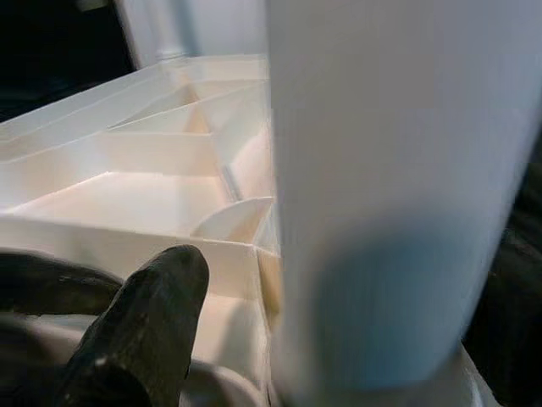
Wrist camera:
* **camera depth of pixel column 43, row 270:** 13.5 cm
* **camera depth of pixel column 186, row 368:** 7.1 cm
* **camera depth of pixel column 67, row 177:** 29.7 cm
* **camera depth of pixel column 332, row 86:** 5.7 cm
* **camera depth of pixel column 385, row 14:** 5.1 cm
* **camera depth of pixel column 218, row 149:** 29.6 cm
